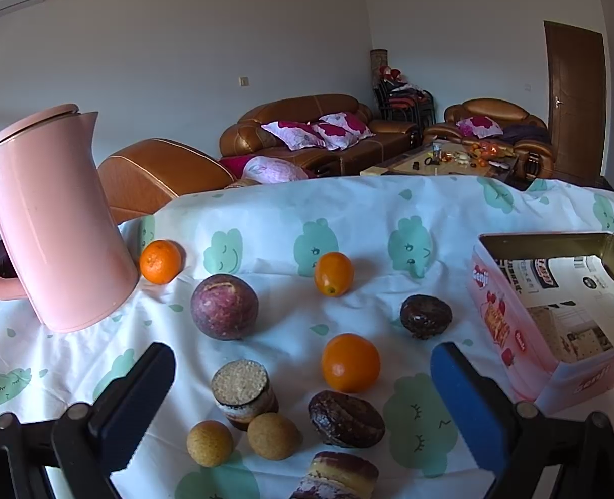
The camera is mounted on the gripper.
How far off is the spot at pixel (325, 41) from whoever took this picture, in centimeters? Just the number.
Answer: 315.3
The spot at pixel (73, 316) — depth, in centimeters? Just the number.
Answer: 24.0
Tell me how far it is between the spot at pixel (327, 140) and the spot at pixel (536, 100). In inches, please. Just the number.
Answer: 119.7
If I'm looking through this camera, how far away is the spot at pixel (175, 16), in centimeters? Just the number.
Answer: 179.9
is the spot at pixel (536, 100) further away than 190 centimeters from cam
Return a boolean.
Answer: true
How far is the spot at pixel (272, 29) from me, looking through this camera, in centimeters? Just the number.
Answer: 255.9
